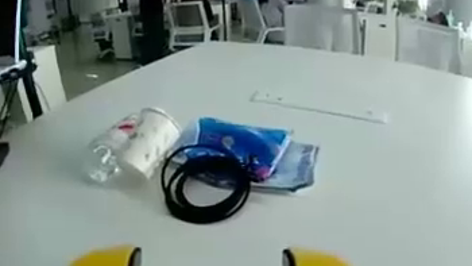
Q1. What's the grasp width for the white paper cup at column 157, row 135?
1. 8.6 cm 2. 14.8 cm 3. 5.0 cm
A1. 3

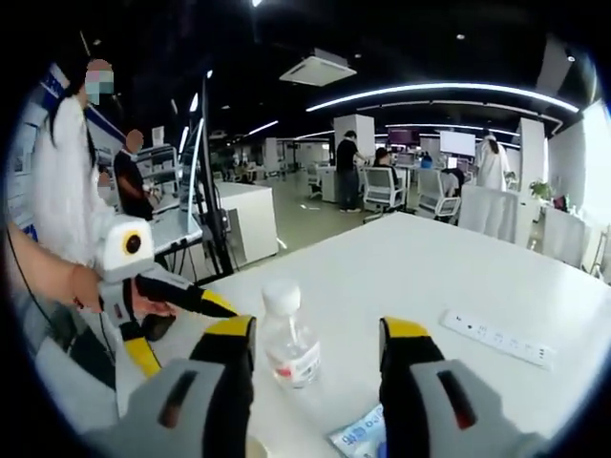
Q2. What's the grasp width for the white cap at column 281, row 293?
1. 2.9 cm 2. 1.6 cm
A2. 1

